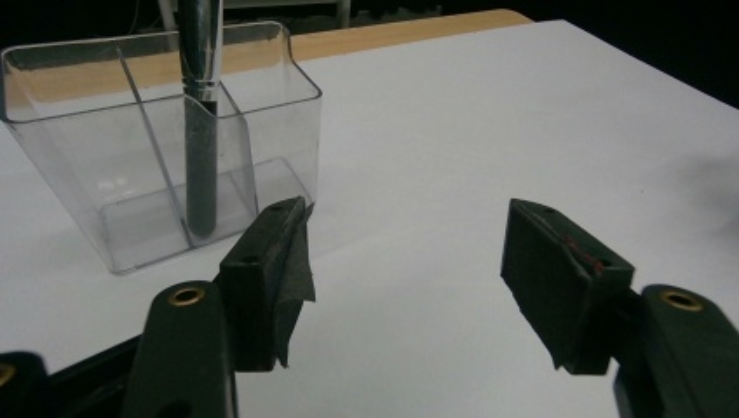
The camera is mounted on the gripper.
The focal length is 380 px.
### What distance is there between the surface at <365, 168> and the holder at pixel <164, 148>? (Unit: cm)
15.3cm

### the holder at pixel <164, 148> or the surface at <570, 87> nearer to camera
The holder at pixel <164, 148>

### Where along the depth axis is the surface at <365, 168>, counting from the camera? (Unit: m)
0.294m

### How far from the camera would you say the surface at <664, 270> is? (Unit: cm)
26.3cm

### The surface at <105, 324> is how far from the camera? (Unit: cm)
18.3cm

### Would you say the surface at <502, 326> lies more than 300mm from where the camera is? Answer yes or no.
No

